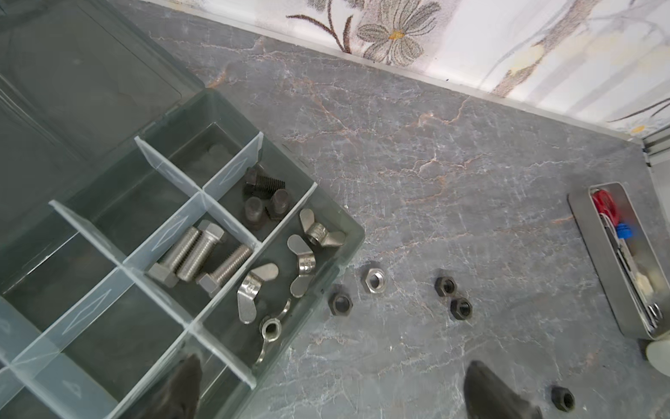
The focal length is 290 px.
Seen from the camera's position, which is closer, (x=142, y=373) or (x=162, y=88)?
(x=142, y=373)

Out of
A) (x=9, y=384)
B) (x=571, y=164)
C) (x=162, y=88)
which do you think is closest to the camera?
(x=9, y=384)

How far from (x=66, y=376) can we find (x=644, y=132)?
0.92m

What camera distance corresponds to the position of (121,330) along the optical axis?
0.23 m

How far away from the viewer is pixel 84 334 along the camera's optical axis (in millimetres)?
223

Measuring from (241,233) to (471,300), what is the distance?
0.27m

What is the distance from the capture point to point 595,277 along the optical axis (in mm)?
414

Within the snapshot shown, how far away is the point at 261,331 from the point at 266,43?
314mm

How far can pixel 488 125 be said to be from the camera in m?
0.43

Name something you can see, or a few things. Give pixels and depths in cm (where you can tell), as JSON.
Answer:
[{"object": "black bolts", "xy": [280, 202], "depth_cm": 25.9}, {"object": "organizer box", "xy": [242, 251]}]

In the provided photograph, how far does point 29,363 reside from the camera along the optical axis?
0.581 ft

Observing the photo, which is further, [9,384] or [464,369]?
[464,369]

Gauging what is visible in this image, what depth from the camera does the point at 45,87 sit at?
26.5cm

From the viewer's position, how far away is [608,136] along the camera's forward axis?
20.68 inches

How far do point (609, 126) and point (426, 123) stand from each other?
43.8 cm

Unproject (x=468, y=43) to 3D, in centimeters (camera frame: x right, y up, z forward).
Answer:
(19.0, 22.0, 41.0)

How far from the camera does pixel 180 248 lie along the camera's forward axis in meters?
0.24

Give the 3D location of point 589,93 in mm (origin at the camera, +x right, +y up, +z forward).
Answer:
(434, 185, 491)
